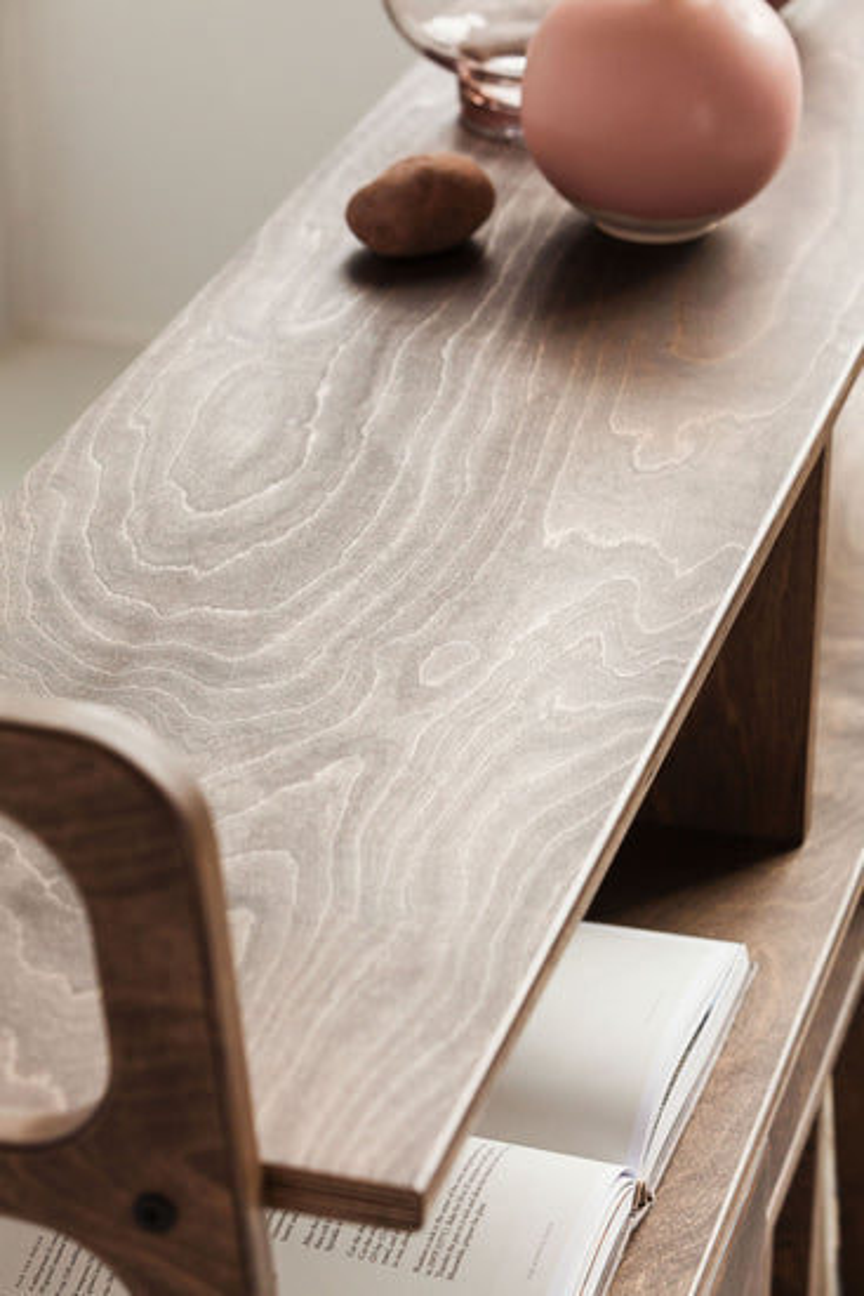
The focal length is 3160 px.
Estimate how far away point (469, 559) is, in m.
1.596
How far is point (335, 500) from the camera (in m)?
1.645
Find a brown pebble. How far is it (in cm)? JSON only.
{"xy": [422, 206], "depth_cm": 184.2}
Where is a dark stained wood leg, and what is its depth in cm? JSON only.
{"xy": [756, 701], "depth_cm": 187.1}
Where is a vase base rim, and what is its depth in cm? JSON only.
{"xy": [650, 227], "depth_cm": 186.6}
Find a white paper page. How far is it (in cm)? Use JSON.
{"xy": [606, 1042], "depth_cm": 167.3}
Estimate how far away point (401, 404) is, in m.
1.728
